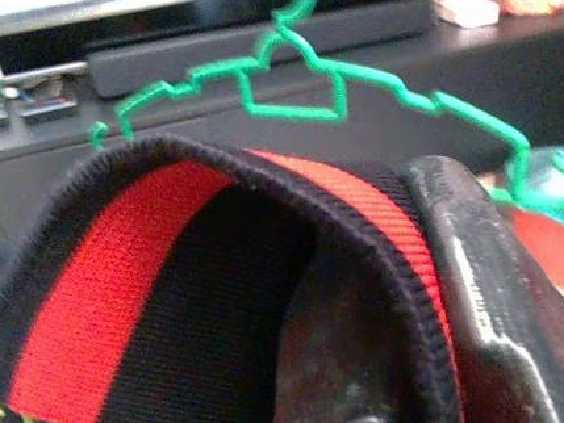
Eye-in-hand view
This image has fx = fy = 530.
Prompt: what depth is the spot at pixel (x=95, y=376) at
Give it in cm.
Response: 8.1

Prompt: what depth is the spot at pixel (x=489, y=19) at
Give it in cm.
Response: 124.0

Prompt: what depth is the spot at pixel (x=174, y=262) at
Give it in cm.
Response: 8.1

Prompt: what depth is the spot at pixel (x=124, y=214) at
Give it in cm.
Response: 7.3

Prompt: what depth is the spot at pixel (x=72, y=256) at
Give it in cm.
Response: 7.4

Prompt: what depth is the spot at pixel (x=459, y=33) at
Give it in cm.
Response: 118.1

